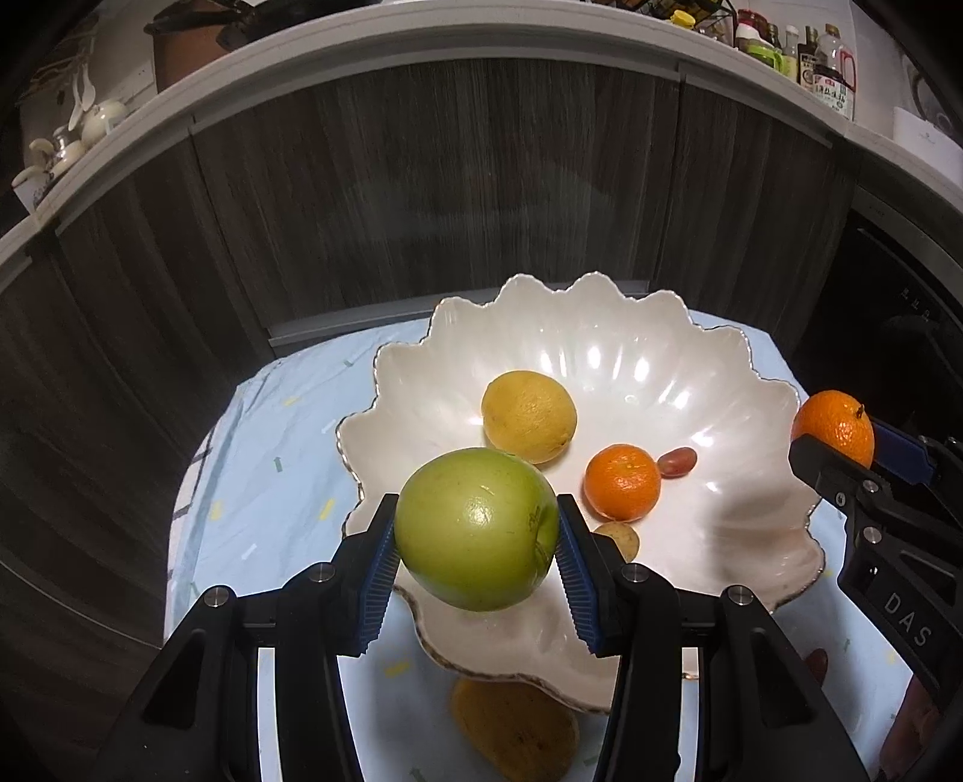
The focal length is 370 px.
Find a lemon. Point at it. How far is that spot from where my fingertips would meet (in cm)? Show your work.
Where the fingertips would meet: pixel (475, 505), depth ≈ 13.1 cm
Lemon: pixel (529, 419), depth ≈ 20.0 cm
Ahead = object depth - fingertip depth = 20.0 - 13.1 = 6.9 cm
Right of the fingertips ≈ 2.9 cm
Down from the fingertips ≈ -2.9 cm
Straight-line distance = sqrt(ahead^2 + right^2 + down^2) = sqrt(6.9^2 + 2.9^2 + (-2.9)^2) = 8.0 cm
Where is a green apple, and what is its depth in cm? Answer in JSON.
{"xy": [476, 517], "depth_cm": 8.2}
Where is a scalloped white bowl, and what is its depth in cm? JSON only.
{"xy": [656, 381], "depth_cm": 25.9}
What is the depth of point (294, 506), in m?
0.221
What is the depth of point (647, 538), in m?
0.193
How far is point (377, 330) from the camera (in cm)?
34.7
